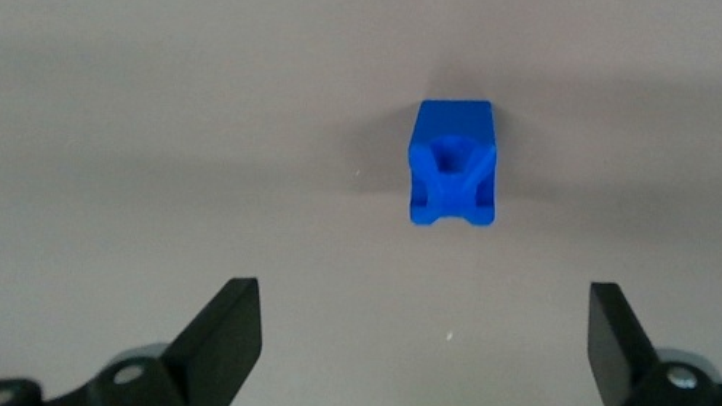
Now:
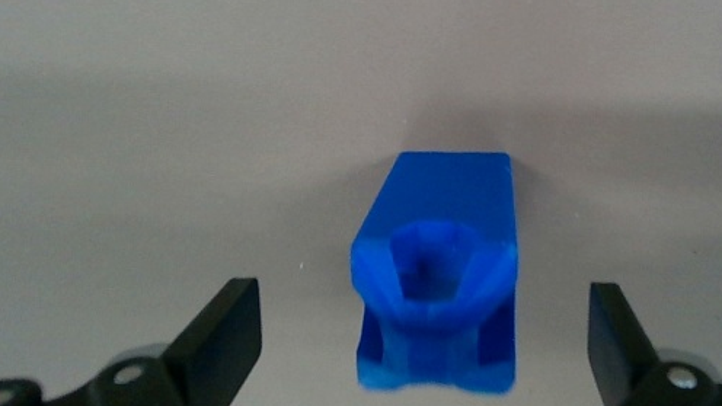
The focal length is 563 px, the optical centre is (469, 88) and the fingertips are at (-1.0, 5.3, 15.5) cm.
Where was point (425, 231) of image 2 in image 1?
[446, 141]
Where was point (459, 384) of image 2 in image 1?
[466, 216]
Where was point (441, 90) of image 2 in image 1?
[452, 57]
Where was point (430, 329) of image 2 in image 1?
[452, 187]
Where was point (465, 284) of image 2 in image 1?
[469, 165]
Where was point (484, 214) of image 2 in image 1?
[479, 132]
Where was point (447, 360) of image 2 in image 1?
[460, 203]
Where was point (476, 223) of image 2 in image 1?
[475, 136]
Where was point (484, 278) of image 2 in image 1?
[479, 162]
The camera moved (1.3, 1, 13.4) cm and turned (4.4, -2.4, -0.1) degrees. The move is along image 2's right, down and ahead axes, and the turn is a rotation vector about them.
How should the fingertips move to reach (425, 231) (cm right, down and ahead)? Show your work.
Match in image 1: (446, 141)
Lens distortion: small
With the camera's turn undone = (446, 141) rotated by (-4.4, 2.4, 0.1) degrees = (469, 185)
Shift in y = 185 − 231 = -46 px
Pixels from centre = 185 − 88 = 97 px
Depth = (focal length × move down − pixels from centre × move ahead) / shift = (563 × 1 − 97 × 13.4) / (-46) = (563 − 1299.8) / (-46) = -736.8 / (-46) = 16.0 cm
Right of the camera = (x − centre x) × depth / focal length = (425 − 469) × 16.0 / 563 = -1.3 cm
Down from the camera = (y − centre y) × depth / focal length = (231 − 88) × 16.0 / 563 = 4.1 cm
From the fingertips = (right, down, depth) − fingertips = (-1.3, 4.1, 16.0) − (-1.0, 5.3, 15.5) = (-0.3, -1.2, 0.5) cm
Between the fingers? maybe
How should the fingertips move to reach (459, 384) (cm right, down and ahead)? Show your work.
Match in image 1: (466, 216)
Lens distortion: small
With the camera's turn undone = (466, 216) rotated by (-4.4, 2.4, 0.1) degrees = (490, 262)
Shift in y = 262 − 384 = -122 px
Pixels from centre = 262 − 88 = 174 px
Depth = (focal length × move down − pixels from centre × move ahead) / shift = (563 × 1 − 174 × 13.4) / (-122) = (563 − 2331.6) / (-122) = -1768.6 / (-122) = 14.5 cm
Right of the camera = (x − centre x) × depth / focal length = (459 − 469) × 14.5 / 563 = -0.3 cm
Down from the camera = (y − centre y) × depth / focal length = (384 − 88) × 14.5 / 563 = 7.6 cm
From the fingertips = (right, down, depth) − fingertips = (-0.3, 7.6, 14.5) − (-1.0, 5.3, 15.5) = (0.7, 2.3, -1.0) cm
Between the fingers? no
